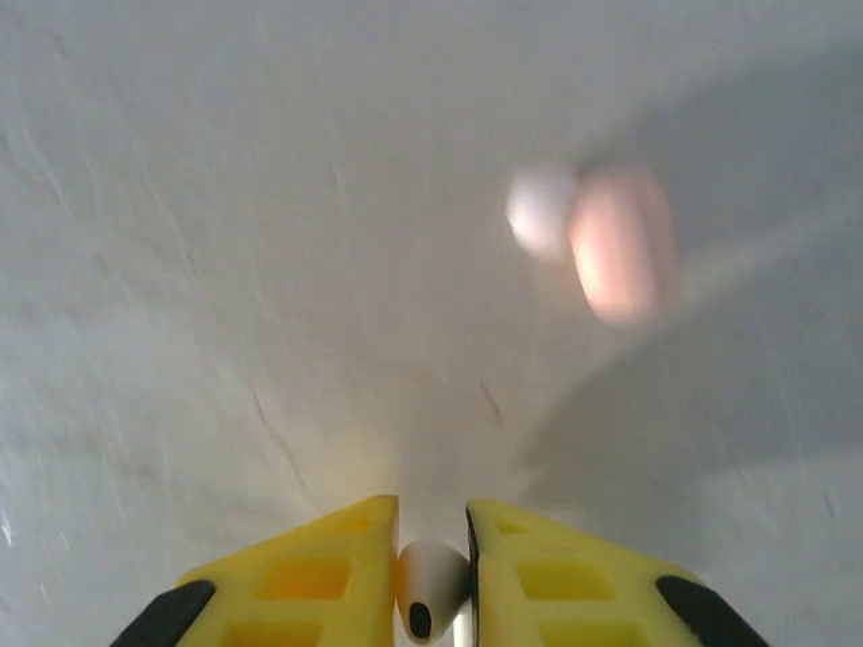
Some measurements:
For the blurred white blob, the width is 10mm.
The blurred white blob is at a depth of 82mm.
Seen from the camera, the small white earbud lies at a depth of 80mm.
